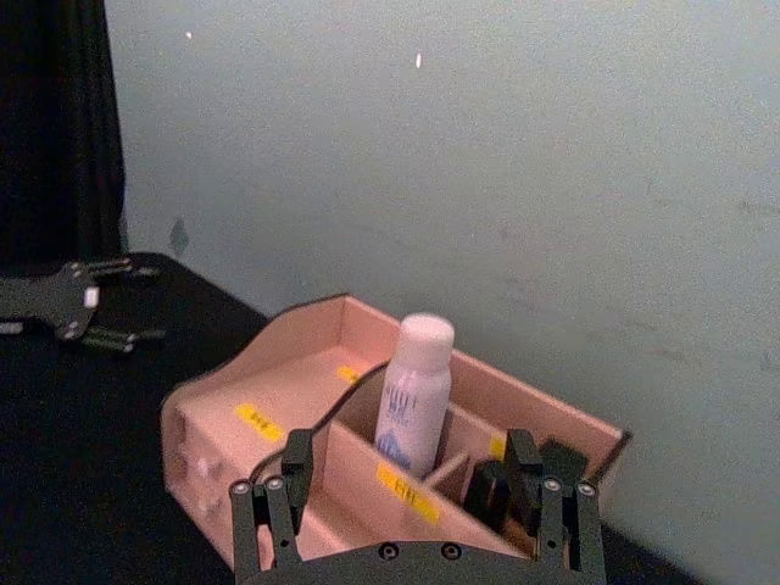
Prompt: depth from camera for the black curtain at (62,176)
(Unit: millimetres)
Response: 892

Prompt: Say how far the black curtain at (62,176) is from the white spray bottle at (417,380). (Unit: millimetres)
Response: 905

